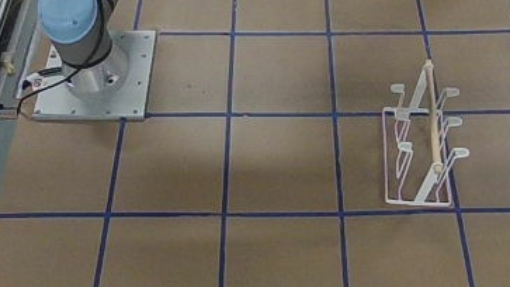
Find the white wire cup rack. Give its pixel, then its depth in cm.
(417, 159), 111.7 cm
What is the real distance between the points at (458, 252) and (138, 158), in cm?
69.1
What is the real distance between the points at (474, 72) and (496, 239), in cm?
41.1
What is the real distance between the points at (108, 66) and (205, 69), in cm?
22.2
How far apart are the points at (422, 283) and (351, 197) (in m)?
0.215
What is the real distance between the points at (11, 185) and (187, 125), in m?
0.386
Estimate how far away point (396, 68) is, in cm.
124.4
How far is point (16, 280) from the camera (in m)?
0.999
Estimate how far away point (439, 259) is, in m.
1.009
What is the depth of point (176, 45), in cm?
127.9
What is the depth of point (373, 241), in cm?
103.1
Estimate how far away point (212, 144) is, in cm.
114.3
